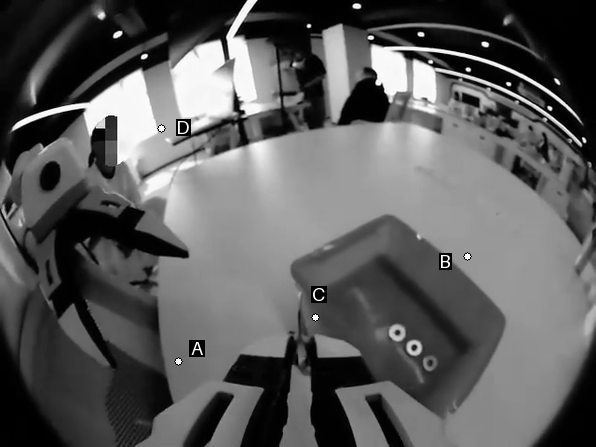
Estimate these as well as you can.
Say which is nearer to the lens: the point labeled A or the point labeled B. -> the point labeled A
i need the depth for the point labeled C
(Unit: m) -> 0.176 metres
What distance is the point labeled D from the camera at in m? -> 2.639 metres
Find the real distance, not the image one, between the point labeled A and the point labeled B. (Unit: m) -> 0.380 metres
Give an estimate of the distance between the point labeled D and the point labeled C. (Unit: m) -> 4.257 metres
